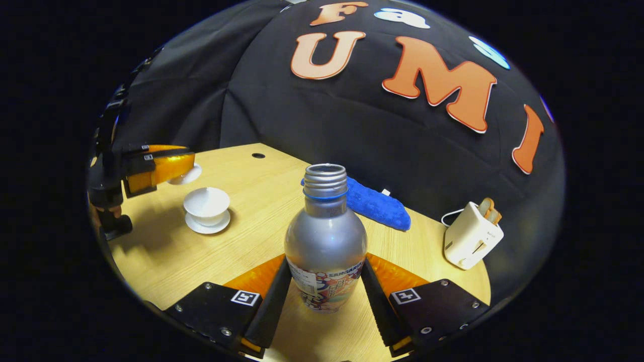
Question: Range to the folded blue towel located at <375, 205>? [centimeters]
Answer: I'd estimate 43.7 centimetres.

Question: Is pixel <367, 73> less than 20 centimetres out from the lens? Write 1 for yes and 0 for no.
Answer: 0

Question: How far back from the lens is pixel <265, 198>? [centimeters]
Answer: I'd estimate 38.1 centimetres.

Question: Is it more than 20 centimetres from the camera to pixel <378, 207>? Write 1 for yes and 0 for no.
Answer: 1

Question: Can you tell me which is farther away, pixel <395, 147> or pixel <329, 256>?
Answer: My answer is pixel <395, 147>.

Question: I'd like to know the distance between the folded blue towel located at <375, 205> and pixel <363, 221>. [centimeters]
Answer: approx 6.7 centimetres

